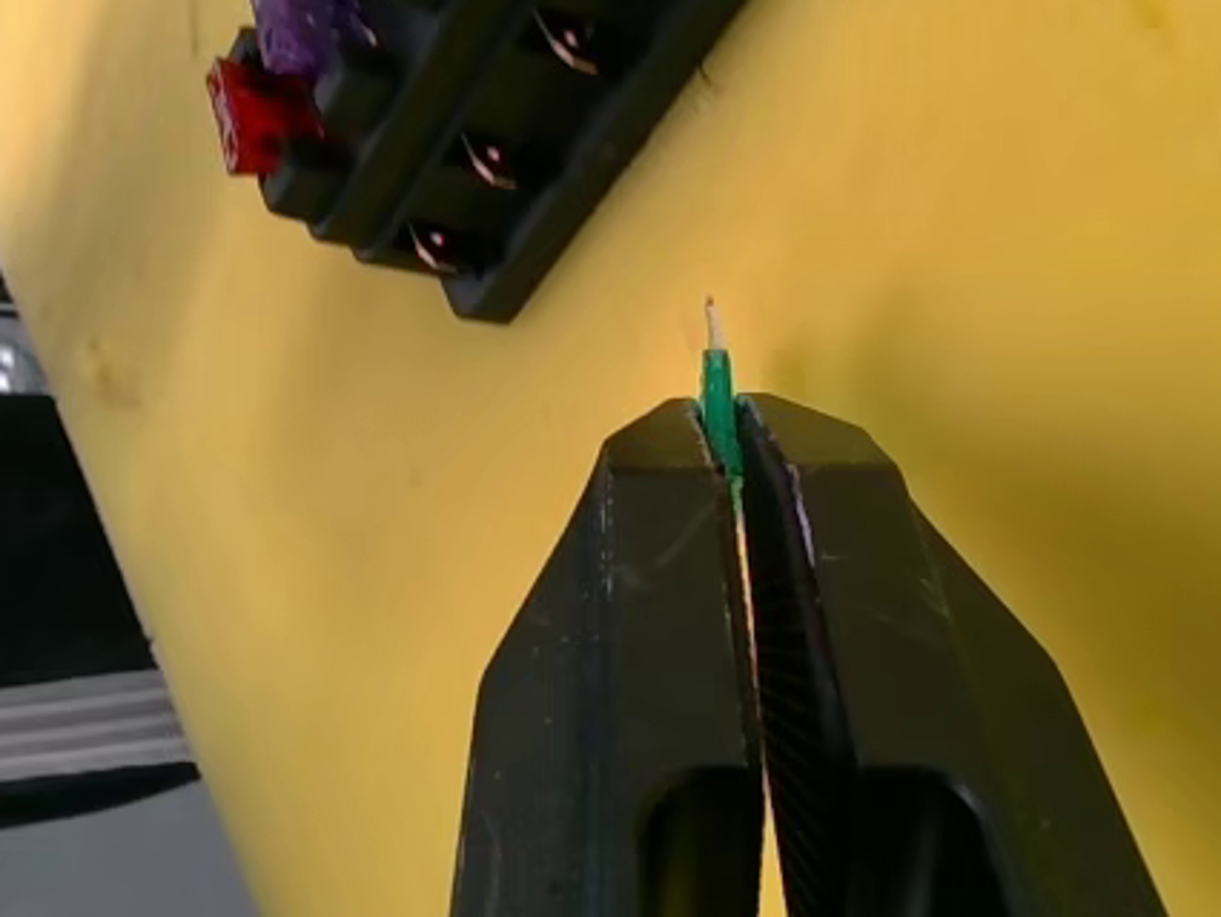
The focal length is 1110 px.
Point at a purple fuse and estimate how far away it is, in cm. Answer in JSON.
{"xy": [308, 18], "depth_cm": 14.7}
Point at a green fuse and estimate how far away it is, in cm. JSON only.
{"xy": [715, 379], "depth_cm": 10.8}
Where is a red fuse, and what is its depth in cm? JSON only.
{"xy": [262, 107], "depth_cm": 15.3}
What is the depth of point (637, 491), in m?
0.075
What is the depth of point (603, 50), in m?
0.141
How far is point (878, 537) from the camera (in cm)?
7.3
